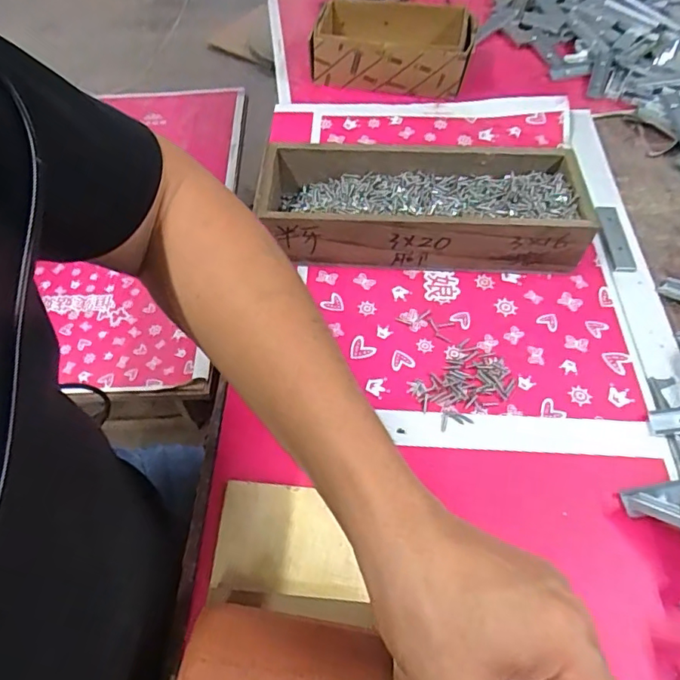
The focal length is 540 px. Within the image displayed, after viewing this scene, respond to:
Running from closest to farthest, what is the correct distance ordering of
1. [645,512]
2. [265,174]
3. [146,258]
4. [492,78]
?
1. [146,258]
2. [645,512]
3. [265,174]
4. [492,78]

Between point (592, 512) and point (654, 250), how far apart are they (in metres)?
0.276

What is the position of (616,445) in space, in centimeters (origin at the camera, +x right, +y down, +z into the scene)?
(20.3, 7.7, 41.4)

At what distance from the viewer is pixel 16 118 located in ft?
0.718

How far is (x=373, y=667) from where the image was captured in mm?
258

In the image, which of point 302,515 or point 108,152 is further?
point 302,515

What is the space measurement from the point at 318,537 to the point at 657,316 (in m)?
0.347

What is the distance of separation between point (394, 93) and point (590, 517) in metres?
0.515

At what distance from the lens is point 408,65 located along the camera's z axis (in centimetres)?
62.4

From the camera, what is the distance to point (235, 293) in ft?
0.910

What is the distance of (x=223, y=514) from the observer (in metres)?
0.372

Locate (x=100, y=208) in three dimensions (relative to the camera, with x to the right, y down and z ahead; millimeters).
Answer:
(-126, -69, 274)

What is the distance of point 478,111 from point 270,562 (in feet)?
1.726

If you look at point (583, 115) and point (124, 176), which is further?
point (583, 115)

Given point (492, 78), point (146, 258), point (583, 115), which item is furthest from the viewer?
point (492, 78)

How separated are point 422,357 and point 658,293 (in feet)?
0.747

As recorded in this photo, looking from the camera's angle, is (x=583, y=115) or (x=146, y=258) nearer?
(x=146, y=258)

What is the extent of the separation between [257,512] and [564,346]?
11.09 inches

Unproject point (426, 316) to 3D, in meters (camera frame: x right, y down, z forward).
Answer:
(0.075, -0.021, 0.475)

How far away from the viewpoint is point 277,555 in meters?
0.358

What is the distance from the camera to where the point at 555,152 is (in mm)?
498

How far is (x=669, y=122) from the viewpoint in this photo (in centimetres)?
61.1

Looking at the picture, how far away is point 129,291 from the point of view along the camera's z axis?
81.8 cm
